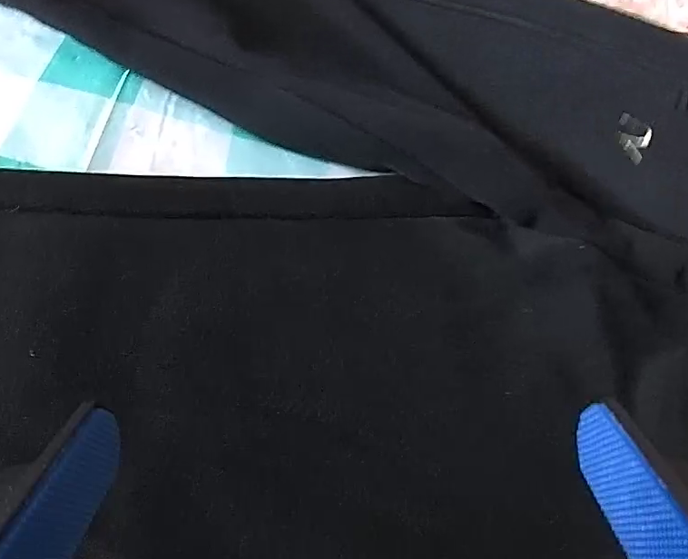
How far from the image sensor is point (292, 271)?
0.258 meters

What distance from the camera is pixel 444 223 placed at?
30.9 cm

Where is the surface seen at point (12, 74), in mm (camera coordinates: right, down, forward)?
(-185, -111, 257)

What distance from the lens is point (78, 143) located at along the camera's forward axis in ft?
0.834

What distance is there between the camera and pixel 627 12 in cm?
64.6

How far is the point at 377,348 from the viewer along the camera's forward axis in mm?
256

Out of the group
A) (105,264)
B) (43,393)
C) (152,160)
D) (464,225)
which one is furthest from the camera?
(464,225)

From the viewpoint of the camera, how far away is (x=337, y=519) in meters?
0.209

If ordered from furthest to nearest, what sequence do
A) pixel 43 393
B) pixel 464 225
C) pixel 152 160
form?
1. pixel 464 225
2. pixel 152 160
3. pixel 43 393

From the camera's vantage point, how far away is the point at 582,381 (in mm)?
294

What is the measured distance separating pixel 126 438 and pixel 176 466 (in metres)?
0.021

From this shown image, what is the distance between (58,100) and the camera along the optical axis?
0.862 feet

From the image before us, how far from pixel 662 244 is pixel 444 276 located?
0.189 metres

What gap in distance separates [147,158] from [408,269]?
14.5 cm

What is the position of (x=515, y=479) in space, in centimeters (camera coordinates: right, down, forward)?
(8.2, 9.7, 25.0)

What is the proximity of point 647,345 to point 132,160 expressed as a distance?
332 mm

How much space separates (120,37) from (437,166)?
7.98 inches

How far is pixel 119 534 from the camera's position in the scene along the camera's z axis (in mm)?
172

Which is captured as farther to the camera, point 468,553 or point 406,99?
point 406,99

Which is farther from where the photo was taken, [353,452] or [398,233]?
[398,233]

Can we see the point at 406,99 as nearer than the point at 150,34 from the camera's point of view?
No

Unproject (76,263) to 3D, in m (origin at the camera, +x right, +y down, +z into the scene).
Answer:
(-0.111, -0.006, 0.215)

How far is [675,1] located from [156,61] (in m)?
0.742
